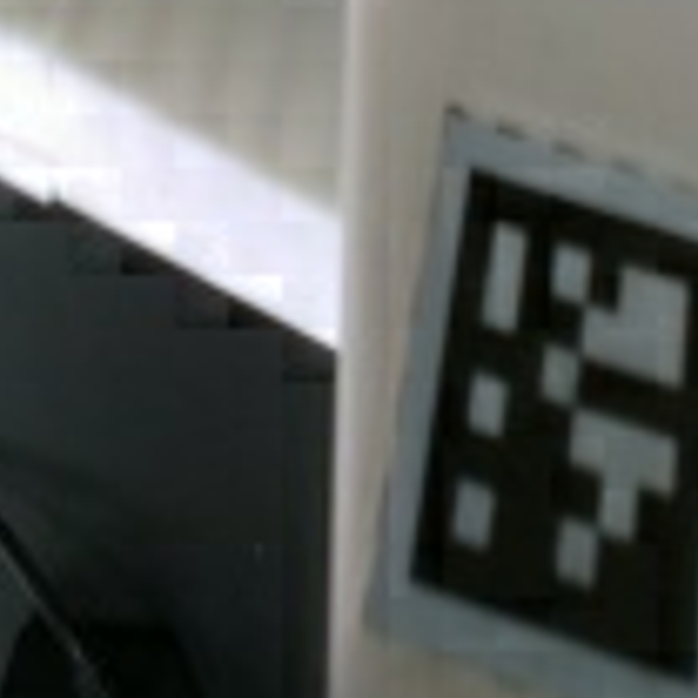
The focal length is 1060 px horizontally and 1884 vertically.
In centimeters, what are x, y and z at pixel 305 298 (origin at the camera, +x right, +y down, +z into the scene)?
(-0.7, -0.5, 18.1)

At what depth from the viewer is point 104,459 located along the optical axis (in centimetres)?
28.8

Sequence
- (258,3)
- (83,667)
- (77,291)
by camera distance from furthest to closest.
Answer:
(83,667) > (77,291) > (258,3)

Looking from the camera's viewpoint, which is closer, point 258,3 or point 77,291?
point 258,3

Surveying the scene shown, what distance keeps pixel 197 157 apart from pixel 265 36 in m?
0.017

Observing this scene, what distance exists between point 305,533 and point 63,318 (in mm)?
66

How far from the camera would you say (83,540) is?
31.1cm

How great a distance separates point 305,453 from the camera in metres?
0.264

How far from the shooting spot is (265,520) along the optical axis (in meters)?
0.284

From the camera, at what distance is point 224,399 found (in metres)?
0.262

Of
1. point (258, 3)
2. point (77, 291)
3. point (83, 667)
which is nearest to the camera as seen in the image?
point (258, 3)

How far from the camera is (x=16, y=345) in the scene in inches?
10.70

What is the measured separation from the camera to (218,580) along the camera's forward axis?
0.998 ft

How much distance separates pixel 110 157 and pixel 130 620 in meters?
0.166

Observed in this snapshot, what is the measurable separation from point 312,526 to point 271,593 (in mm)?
27

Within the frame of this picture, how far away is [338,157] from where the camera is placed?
173 millimetres

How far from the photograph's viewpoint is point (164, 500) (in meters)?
0.291

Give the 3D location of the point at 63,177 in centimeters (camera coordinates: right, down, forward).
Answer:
(-4.6, -1.6, 18.2)

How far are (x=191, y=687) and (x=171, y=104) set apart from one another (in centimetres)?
18.1

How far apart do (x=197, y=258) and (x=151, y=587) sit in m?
0.144

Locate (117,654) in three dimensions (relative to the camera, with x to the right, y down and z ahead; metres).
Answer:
(-0.067, 0.050, 0.326)
